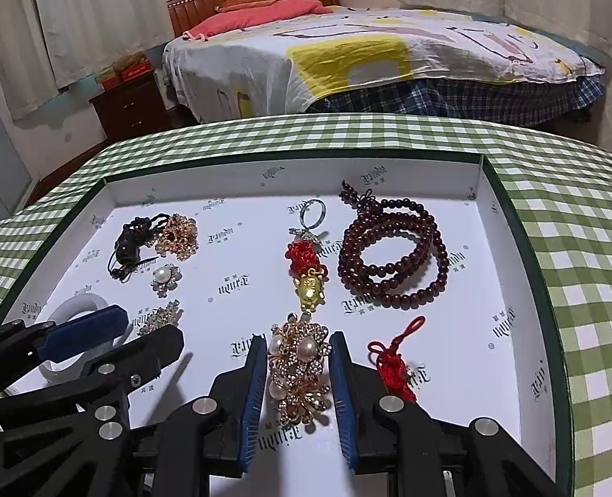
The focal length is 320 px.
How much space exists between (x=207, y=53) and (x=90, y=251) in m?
0.807

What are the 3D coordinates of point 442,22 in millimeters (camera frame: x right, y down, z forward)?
(478, -797, 820)

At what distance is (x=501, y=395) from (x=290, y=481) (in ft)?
0.315

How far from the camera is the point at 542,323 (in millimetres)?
100

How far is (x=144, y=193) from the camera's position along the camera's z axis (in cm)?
26.2

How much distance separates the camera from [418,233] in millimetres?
184

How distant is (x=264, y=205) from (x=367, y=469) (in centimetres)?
19.4

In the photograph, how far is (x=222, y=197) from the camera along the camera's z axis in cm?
24.7

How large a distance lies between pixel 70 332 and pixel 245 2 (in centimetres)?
225.6

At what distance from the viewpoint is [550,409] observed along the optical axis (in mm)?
78

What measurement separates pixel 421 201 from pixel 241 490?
200 mm

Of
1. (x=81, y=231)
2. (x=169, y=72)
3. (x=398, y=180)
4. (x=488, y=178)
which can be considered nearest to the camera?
(x=488, y=178)

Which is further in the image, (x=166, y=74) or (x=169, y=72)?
(x=166, y=74)

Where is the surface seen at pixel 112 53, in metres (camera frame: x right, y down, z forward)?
(-1.325, -1.392, 1.581)

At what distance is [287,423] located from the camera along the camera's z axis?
117 mm

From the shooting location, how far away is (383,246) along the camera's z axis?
181mm

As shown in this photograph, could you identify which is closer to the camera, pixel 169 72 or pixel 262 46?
pixel 262 46

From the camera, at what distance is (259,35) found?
65.4cm

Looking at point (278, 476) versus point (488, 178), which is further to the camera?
point (488, 178)

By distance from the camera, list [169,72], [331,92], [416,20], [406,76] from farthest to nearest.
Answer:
[169,72], [416,20], [406,76], [331,92]

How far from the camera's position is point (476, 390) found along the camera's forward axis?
0.113 meters

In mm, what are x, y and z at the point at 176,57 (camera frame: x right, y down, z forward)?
(-691, -1053, 1393)

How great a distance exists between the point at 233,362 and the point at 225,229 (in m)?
0.103
